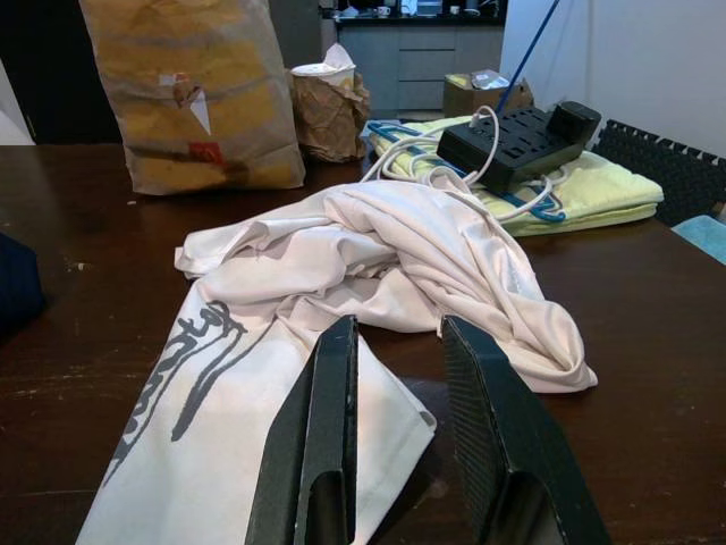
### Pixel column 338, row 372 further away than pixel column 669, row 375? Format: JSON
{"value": false}

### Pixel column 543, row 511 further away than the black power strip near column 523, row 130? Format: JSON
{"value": false}

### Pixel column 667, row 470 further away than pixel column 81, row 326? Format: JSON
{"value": false}

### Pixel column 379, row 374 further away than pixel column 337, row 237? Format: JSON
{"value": false}

